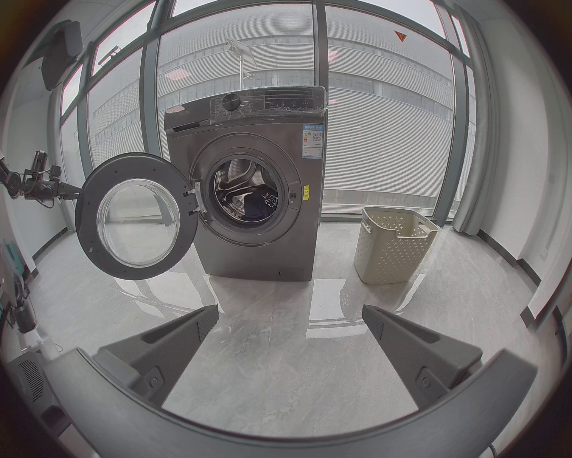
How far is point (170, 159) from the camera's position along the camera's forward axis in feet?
1.618

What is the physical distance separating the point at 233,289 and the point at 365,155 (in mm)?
1340

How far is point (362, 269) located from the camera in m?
0.756

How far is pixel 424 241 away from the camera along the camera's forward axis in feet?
1.926

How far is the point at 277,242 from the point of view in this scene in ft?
2.151

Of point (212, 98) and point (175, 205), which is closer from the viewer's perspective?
point (212, 98)

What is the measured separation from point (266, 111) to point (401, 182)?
1.385m

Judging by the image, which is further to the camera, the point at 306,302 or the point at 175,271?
the point at 175,271

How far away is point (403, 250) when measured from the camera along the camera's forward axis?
616 mm

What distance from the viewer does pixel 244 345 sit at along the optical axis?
1.629ft

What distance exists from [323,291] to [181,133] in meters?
0.917

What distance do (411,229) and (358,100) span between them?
98.7 centimetres

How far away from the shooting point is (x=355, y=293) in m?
0.704

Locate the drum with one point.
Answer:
(256, 206)

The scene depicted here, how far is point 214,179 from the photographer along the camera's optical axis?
22.35 inches

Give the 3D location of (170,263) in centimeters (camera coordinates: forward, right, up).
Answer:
(51.8, -46.3, -14.0)

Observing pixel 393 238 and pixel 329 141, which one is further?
pixel 329 141

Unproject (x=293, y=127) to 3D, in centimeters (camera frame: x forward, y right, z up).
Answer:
(43.5, 2.2, 31.5)
